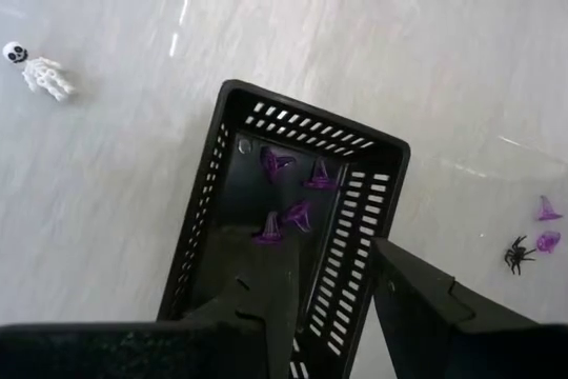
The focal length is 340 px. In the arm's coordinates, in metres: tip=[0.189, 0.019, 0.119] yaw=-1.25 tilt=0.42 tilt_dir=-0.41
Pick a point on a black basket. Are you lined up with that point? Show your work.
Black basket: pixel (281, 220)
Spot straight below the gripper: (269, 213)
Error right in the picture ≈ 0.008 m
Error up in the picture ≈ -0.006 m
Picture right, in the arm's axes = (cos(yaw), sin(yaw)) = (cos(-1.25), sin(-1.25)) = (0.315, -0.949)
Picture up, in the arm's axes = (-sin(yaw), cos(yaw)) = (0.949, 0.315)
Move = error right × picture right + error up × picture up = 0.008 × (0.315, -0.949) + (-0.006) × (0.949, 0.315) = (-0.003, -0.009) m
New position = tip + move = (0.189, 0.019) + (-0.003, -0.009) = (0.186, 0.010) m
Length of the move = √((-0.003)² + (-0.009)²) = 0.009 m
Lined up (within 0.02 m)? 0.009 < 0.02, so yes
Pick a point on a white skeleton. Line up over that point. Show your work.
White skeleton: pixel (39, 72)
Spot straight below the gripper: (269, 213)
Error right in the picture ≈ -0.125 m
Error up in the picture ≈ 0.081 m
Picture right, in the arm's axes = (cos(yaw), sin(yaw)) = (cos(-1.25), sin(-1.25)) = (0.315, -0.949)
Picture up, in the arm's axes = (-sin(yaw), cos(yaw)) = (0.949, 0.315)
Move = error right × picture right + error up × picture up = -0.125 × (0.315, -0.949) + 0.081 × (0.949, 0.315) = (0.037, 0.144) m
New position = tip + move = (0.189, 0.019) + (0.037, 0.144) = (0.226, 0.163) m
Length of the move = √(0.037² + 0.144²) = 0.149 m
Lined up already (within 0.02 m)? 0.149 ≥ 0.02, so no
